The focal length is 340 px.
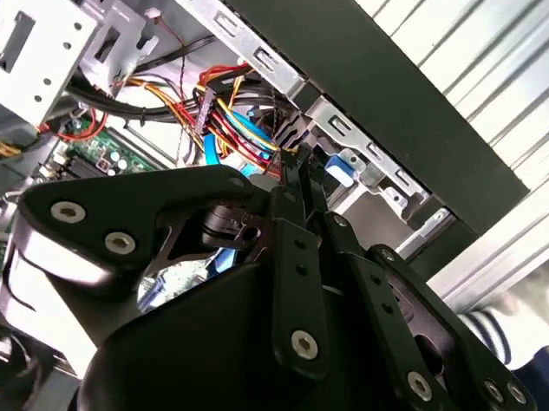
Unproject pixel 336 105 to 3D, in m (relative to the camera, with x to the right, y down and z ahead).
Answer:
(0.030, -0.048, 0.165)

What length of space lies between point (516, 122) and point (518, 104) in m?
0.018

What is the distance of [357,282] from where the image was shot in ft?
0.301

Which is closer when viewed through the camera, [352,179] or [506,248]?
[352,179]

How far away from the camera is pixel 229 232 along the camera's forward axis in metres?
0.112

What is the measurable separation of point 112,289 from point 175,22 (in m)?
0.289

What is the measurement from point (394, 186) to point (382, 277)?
108mm

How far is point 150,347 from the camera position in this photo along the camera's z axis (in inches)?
2.30

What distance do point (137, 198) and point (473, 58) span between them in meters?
0.350

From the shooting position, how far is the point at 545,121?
13.65 inches

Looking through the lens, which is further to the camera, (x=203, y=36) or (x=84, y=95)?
(x=203, y=36)

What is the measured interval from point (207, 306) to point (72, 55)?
147 mm

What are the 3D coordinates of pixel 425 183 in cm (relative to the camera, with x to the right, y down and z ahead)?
(7.9, -1.2, 17.9)

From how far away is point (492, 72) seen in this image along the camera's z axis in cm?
32.5

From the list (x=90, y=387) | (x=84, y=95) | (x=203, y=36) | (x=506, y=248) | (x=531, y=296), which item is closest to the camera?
(x=90, y=387)

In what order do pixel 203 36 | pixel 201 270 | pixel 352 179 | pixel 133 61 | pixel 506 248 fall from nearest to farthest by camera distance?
pixel 352 179 → pixel 133 61 → pixel 203 36 → pixel 201 270 → pixel 506 248

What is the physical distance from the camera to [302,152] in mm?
172

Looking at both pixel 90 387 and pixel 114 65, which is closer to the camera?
pixel 90 387

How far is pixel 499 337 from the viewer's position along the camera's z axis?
422 millimetres

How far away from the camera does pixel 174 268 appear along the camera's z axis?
381 millimetres

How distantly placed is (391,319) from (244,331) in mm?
36

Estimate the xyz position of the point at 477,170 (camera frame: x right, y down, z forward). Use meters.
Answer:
(0.106, -0.018, 0.177)

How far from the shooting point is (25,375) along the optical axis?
0.327m
